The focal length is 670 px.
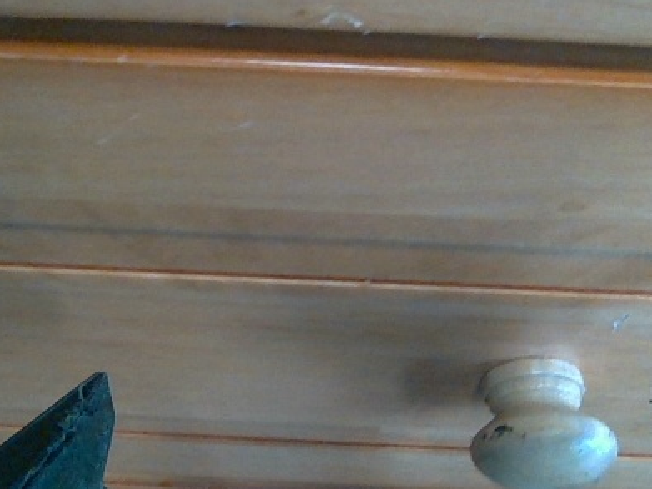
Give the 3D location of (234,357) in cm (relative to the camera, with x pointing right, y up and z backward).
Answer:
(-1.6, -2.0, -11.9)

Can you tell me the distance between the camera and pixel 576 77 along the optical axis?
6.9 centimetres

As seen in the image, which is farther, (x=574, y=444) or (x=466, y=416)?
(x=466, y=416)

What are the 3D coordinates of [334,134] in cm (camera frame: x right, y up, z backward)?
(0.1, 1.2, -7.5)

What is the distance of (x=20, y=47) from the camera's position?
68 mm

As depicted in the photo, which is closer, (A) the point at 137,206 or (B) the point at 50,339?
(A) the point at 137,206

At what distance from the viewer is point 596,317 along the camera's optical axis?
10.5cm

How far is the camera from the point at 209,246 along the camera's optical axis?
93mm

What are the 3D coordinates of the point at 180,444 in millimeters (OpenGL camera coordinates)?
(-34, -47, -156)

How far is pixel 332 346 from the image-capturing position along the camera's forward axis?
0.375 ft

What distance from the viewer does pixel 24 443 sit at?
0.263 feet

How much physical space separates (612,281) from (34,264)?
0.280 feet

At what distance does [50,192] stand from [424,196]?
4.8 centimetres

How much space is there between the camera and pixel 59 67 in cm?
6.9

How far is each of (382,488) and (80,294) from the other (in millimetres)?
108

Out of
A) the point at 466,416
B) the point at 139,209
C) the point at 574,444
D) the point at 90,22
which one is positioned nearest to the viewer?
the point at 90,22

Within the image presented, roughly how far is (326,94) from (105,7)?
0.078 ft

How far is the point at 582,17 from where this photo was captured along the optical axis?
6.4cm

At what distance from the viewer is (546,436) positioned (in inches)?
4.33

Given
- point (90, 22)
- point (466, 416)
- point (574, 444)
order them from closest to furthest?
point (90, 22) < point (574, 444) < point (466, 416)

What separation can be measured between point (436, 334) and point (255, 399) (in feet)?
0.139

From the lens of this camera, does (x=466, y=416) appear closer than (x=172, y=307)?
No
